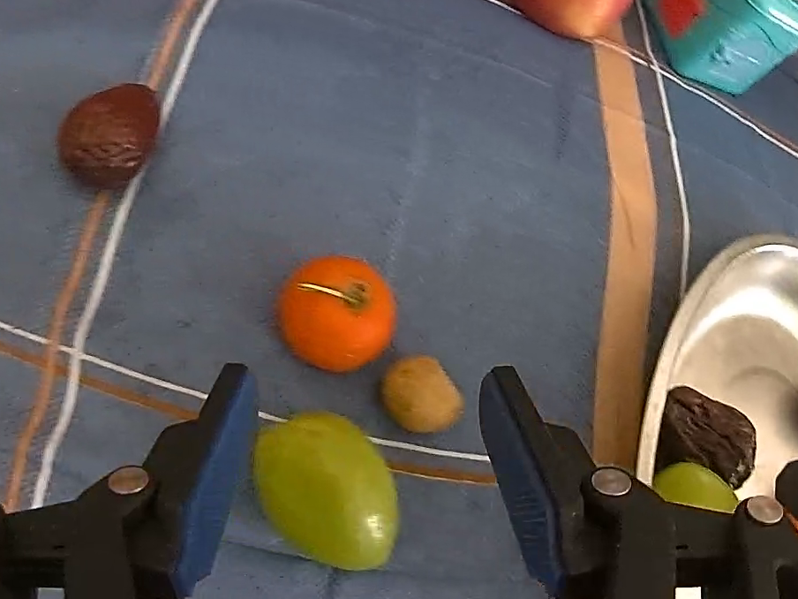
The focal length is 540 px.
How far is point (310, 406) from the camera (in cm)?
16.8
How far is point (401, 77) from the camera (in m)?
0.220
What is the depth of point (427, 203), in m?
0.201
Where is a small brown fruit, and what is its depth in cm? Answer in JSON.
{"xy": [423, 394], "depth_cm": 15.8}
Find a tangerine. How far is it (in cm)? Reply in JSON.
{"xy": [337, 312], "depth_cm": 15.4}
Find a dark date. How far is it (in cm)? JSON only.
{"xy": [108, 135], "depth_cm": 16.3}
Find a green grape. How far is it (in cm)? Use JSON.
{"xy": [326, 489], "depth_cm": 13.2}
